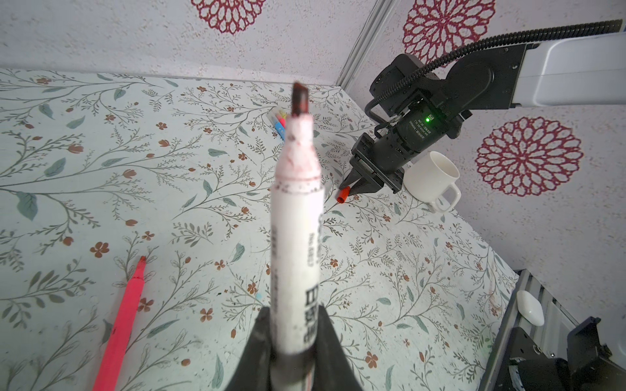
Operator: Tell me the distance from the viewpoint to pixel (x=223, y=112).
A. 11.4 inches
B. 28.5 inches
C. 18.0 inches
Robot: C.
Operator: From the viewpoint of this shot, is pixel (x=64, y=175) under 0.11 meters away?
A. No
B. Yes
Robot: A.
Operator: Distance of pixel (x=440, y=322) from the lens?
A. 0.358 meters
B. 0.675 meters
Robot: A.
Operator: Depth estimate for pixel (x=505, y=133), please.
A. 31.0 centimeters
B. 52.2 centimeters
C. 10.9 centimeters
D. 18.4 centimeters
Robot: B.
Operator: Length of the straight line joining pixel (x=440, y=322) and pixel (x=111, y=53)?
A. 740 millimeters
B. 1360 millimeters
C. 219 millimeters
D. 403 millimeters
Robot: A.
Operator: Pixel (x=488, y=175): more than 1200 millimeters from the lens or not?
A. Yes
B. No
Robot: B.
